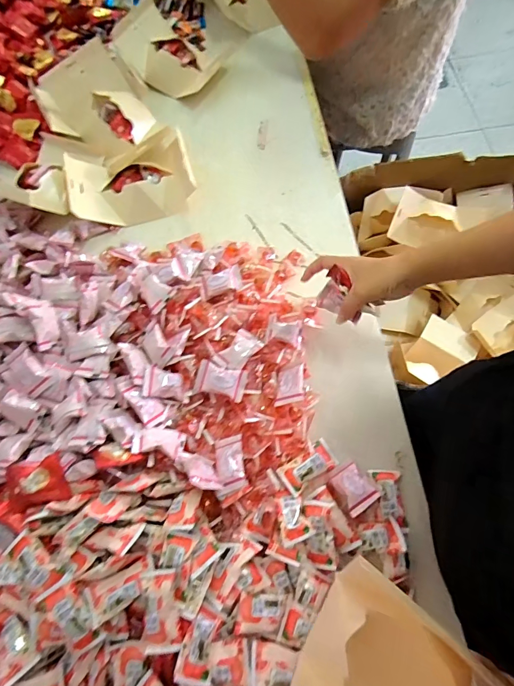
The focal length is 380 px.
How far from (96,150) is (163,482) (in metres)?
0.581

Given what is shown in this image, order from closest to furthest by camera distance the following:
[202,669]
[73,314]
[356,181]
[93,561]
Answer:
[202,669], [93,561], [73,314], [356,181]

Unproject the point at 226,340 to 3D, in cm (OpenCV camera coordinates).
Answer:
(-4.3, -0.4, 53.1)

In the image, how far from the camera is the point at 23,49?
29.17 inches

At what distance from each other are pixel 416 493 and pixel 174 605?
307 millimetres

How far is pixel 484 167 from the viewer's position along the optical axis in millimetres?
900

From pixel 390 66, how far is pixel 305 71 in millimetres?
233

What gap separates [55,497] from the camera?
0.416m

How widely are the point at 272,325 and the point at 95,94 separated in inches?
21.09

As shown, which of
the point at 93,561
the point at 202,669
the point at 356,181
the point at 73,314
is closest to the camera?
the point at 202,669

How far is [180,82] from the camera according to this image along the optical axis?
0.722 meters

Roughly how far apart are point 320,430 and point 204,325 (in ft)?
0.706

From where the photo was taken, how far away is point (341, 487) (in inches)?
18.56

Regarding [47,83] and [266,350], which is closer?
[266,350]

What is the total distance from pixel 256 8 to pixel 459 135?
3.972ft

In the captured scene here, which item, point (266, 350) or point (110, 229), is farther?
point (110, 229)

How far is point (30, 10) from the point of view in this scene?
769mm

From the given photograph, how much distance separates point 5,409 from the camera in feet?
1.522

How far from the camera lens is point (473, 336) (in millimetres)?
856

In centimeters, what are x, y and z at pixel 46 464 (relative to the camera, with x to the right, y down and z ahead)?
(-23.5, 13.6, 41.9)

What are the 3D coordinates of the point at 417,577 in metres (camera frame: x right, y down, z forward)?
(0.185, 0.272, 0.435)

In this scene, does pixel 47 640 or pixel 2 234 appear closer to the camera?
pixel 47 640

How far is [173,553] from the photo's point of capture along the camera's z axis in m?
0.409
